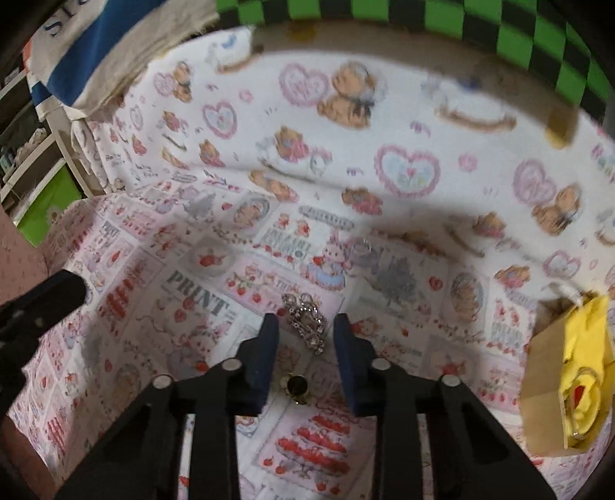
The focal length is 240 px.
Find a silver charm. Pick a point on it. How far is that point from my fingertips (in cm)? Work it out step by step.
Where the fingertips would meet: pixel (307, 324), depth: about 12.9 cm
Silver charm: pixel (306, 318), depth: about 13.3 cm
Forward = object depth - fingertip depth = 13.3 - 12.9 = 0.4 cm
Right of the fingertips: about -0.1 cm
Down from the fingertips: about -0.3 cm
Straight-line distance = sqrt(forward^2 + right^2 + down^2) = sqrt(0.4^2 + (-0.1)^2 + (-0.3)^2) = 0.5 cm
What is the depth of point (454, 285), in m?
0.14
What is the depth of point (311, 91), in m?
0.10
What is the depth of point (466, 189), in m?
0.10
